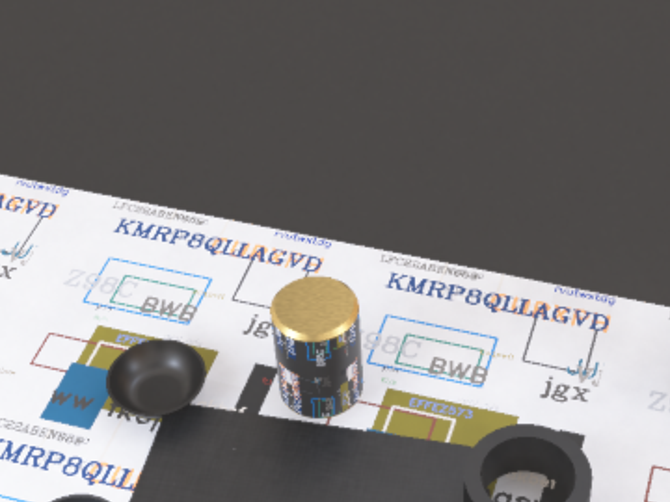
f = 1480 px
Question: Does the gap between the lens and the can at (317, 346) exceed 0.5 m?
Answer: yes

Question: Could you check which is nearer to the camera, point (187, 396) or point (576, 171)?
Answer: point (187, 396)

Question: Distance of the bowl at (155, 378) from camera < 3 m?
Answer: yes

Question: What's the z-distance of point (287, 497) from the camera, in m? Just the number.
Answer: 1.23

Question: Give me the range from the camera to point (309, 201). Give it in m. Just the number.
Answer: 2.75

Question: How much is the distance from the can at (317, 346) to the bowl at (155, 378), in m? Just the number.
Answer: 0.18

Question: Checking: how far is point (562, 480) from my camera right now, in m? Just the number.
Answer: 1.21

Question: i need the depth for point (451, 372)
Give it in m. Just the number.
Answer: 1.31

